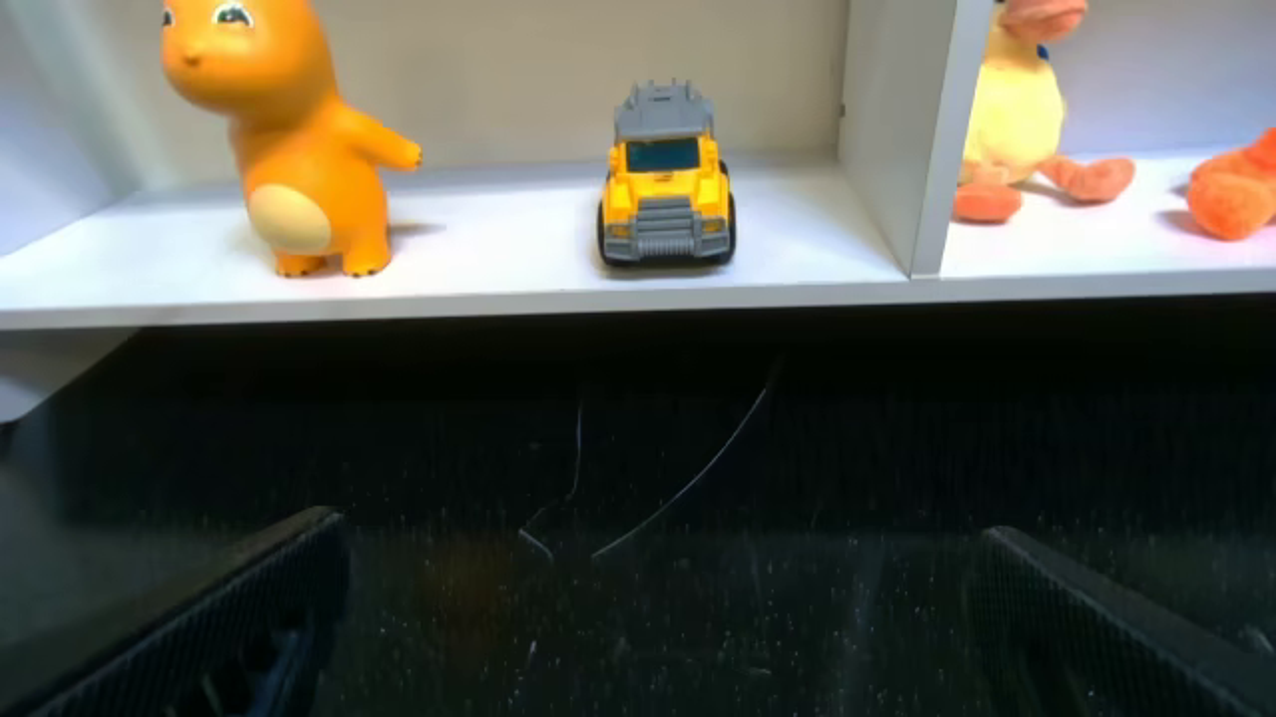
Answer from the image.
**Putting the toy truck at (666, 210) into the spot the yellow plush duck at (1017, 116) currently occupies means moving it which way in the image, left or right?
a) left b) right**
b

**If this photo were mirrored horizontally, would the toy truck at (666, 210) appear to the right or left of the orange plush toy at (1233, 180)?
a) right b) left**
a

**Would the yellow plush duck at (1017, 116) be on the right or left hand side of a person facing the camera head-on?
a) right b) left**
b

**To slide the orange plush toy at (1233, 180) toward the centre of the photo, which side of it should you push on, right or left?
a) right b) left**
a

